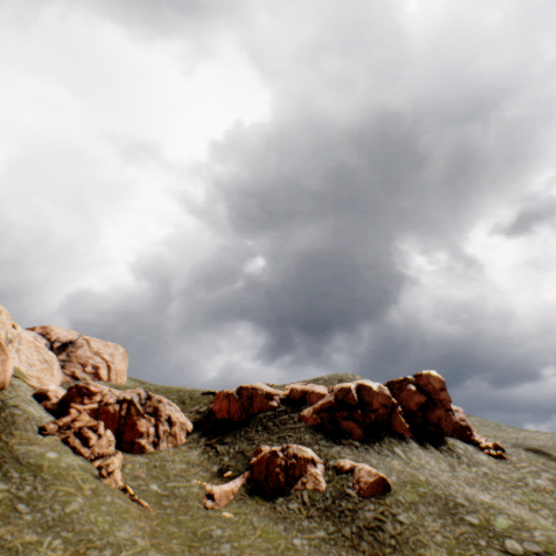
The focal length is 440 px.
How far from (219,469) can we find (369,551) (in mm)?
16210

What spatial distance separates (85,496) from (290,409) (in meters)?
23.0

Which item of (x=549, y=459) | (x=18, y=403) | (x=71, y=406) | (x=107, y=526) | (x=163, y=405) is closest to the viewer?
(x=107, y=526)

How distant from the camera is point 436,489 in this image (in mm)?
37506

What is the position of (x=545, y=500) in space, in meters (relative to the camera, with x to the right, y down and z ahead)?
(25.22, 20.61, 40.79)

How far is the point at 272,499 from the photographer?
37.4m

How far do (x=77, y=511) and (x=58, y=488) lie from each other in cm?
241

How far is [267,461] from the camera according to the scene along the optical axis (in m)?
40.9

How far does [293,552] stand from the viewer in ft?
102

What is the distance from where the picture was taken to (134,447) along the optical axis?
44510 mm

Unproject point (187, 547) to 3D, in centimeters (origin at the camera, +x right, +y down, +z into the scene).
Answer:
(-533, 1683, 3103)

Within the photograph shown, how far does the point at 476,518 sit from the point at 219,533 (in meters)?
19.3

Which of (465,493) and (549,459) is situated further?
(549,459)

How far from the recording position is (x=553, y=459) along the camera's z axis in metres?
65.4

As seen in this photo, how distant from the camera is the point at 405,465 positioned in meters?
41.4

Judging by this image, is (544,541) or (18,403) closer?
(544,541)

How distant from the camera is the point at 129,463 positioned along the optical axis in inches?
1624

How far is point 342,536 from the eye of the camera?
107 feet

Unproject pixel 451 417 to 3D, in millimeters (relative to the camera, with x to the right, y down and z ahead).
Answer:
(21695, 16946, 53938)

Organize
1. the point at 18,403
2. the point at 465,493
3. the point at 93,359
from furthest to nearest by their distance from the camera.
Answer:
the point at 93,359, the point at 18,403, the point at 465,493

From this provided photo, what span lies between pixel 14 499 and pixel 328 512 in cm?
2058

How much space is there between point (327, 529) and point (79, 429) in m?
21.1

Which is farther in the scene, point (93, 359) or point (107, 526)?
point (93, 359)
